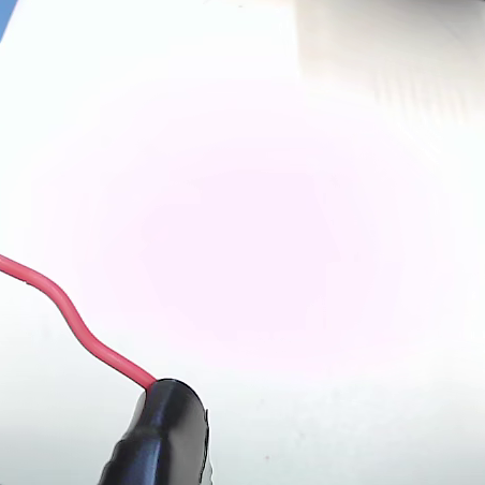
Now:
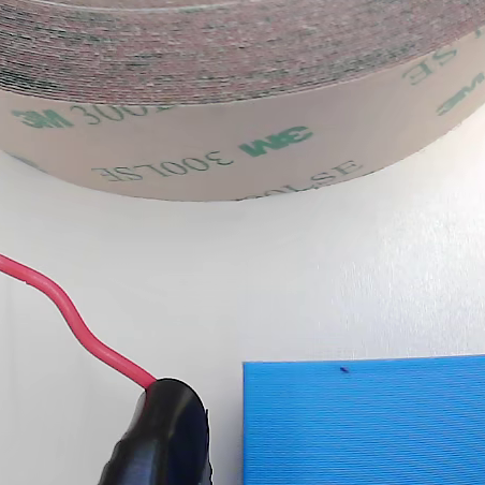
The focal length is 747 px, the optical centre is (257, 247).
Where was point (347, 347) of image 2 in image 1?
out of view
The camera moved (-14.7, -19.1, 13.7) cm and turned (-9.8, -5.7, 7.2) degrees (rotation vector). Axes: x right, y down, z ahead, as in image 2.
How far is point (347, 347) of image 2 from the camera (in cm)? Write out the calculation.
In image 1: out of view, so can't triangulate
Depth by eye ≈ 16.7 cm
